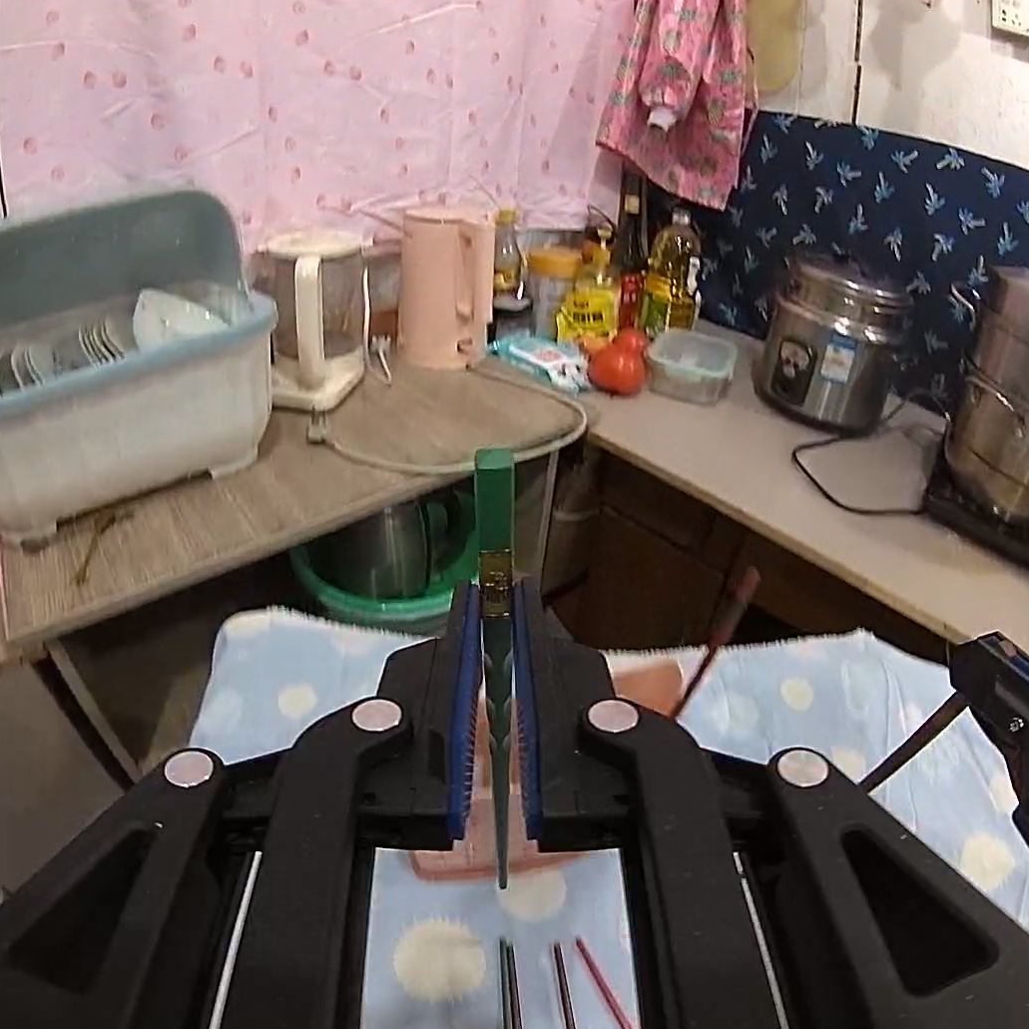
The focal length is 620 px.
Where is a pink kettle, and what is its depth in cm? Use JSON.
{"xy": [440, 298], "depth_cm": 91.8}
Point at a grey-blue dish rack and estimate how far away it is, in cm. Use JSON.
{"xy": [96, 388], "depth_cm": 49.1}
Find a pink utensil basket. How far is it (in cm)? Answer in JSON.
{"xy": [645, 673], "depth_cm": 36.6}
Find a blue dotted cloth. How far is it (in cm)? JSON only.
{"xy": [804, 698], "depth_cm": 47.6}
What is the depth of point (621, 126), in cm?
104.7
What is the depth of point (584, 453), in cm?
103.5
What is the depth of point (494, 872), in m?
0.352
